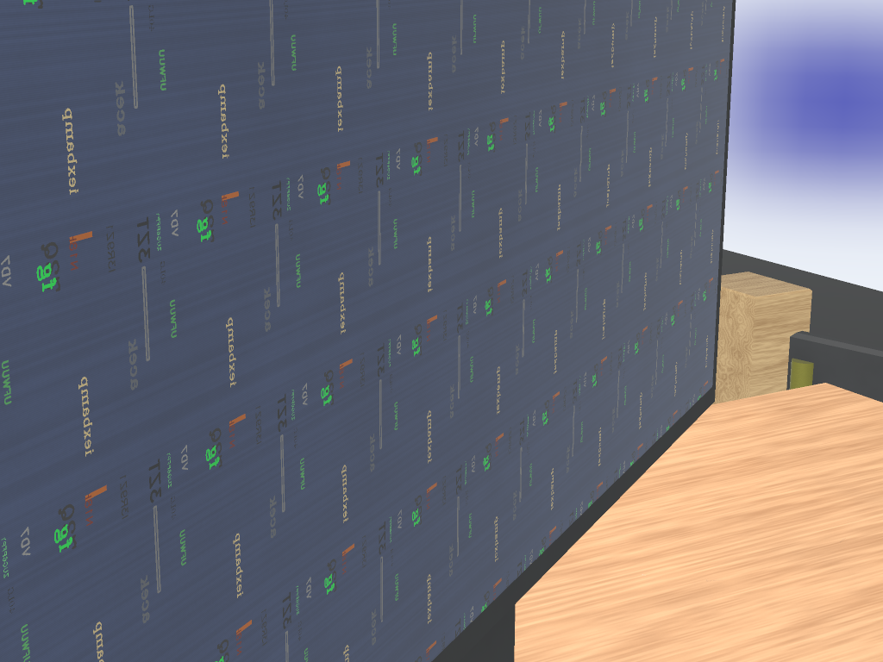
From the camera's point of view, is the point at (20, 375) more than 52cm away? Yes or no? no
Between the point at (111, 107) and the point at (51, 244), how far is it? 3.4cm
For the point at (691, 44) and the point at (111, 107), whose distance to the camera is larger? the point at (691, 44)
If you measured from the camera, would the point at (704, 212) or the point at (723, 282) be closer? the point at (704, 212)
